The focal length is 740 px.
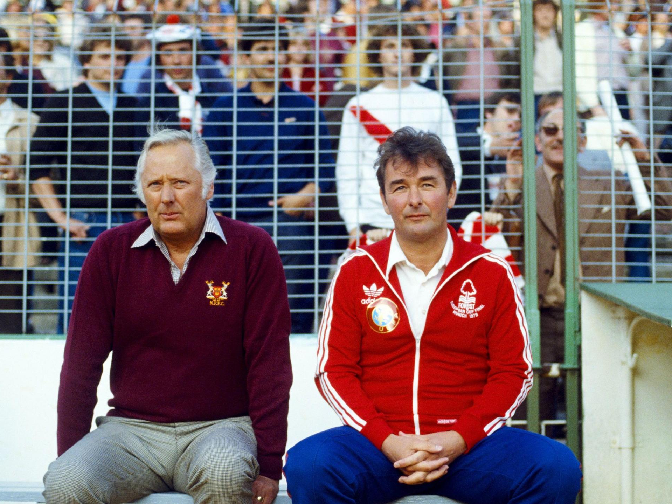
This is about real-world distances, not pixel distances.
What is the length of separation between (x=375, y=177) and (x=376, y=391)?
1368 mm

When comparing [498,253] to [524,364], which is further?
[498,253]

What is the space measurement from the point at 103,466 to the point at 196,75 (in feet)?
7.29

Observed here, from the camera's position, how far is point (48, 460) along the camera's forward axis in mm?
3443

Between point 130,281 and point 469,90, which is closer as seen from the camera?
point 130,281

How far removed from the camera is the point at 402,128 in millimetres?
2602

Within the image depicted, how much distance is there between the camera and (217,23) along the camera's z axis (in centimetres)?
385

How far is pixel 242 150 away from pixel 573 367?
2020mm

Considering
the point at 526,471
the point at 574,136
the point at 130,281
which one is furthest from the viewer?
the point at 574,136

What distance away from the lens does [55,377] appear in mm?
3446

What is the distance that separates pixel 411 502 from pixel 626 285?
5.40ft

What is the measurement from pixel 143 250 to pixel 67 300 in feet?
3.55

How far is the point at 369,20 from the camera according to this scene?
13.0ft

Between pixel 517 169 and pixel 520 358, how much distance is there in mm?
1638

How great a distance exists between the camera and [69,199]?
11.9ft

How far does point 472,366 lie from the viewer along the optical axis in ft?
8.15

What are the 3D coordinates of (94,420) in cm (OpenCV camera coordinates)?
(-106, 74, 324)

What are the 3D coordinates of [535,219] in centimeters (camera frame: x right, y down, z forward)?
(95, -15, 353)

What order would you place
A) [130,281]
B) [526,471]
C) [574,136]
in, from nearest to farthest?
[526,471], [130,281], [574,136]

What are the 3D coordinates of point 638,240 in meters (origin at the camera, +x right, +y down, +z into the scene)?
(1.52, -0.06, 3.75)

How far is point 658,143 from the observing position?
3.85m

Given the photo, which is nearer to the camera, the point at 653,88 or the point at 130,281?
the point at 130,281

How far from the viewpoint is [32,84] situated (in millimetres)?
3768
